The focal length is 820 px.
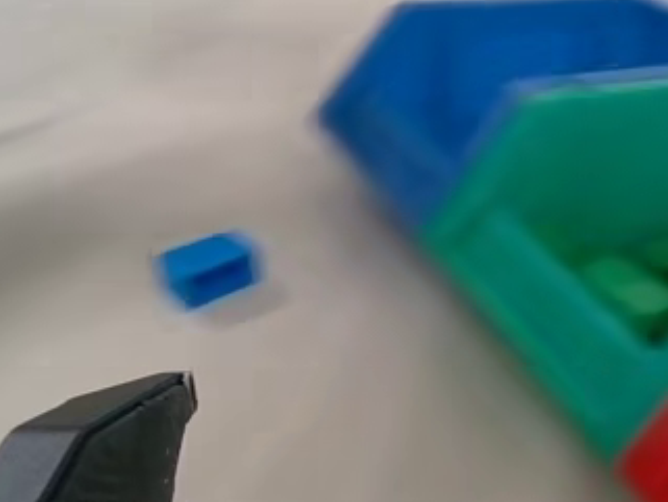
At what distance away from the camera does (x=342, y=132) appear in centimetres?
36.5

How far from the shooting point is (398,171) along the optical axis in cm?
31.9

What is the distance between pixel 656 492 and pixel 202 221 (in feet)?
0.744

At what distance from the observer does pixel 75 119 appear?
18.11 inches

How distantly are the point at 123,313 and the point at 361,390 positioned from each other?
0.316 feet

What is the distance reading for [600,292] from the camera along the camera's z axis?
0.254 m

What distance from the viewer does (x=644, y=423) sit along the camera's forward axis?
201 millimetres

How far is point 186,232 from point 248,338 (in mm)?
82

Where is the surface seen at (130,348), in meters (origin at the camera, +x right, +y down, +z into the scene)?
(-0.068, 0.034, 0.287)

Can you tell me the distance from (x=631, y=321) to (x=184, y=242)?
18.5 centimetres

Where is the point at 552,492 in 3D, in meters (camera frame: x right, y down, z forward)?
(0.061, 0.067, 0.220)

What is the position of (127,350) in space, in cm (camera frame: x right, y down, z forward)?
(-6.9, 3.4, 28.6)

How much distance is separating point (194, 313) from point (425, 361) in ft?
0.286

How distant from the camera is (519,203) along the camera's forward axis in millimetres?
286

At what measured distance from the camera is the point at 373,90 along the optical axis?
37.9 centimetres

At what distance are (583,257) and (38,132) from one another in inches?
11.35

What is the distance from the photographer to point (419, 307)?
0.301 meters

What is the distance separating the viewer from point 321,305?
306 millimetres
